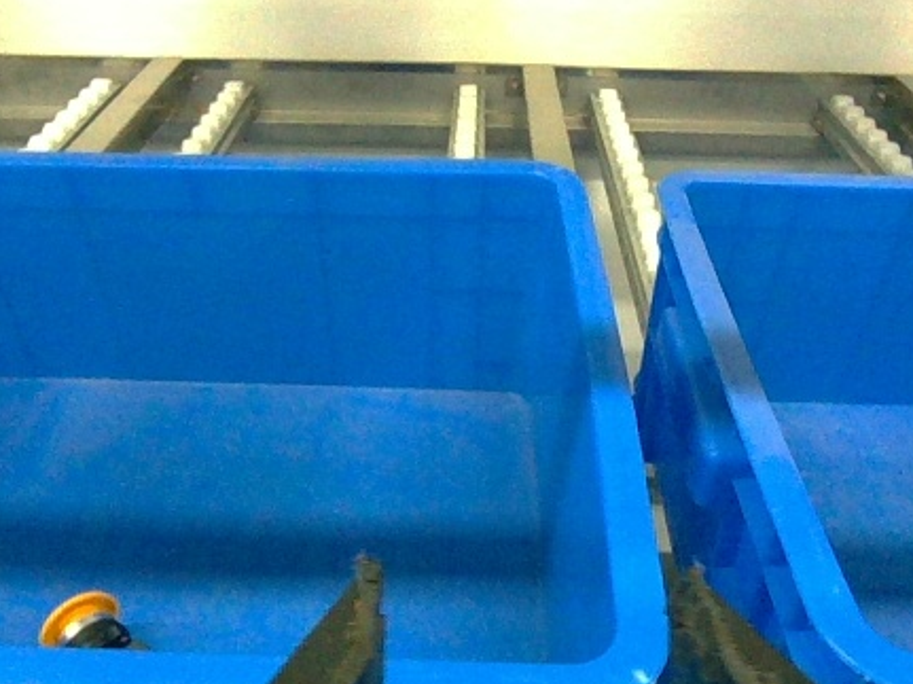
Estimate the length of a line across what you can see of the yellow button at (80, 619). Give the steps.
Physical size ≈ 3.3 cm
Edge pixels: (45, 619), (119, 619)
Size in the image = 119 - 45 = 74 px
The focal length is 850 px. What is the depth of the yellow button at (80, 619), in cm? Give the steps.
Distance = focal length × physical size / size in the image = 850 × 3.3 / 74 = 37.9 cm
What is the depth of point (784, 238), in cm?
48.3
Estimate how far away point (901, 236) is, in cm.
48.2
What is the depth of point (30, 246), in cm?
49.7
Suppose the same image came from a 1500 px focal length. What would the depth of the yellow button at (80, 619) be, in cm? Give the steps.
Distance = focal length × physical size / size in the image = 1500 × 3.3 / 74 = 66.9 cm
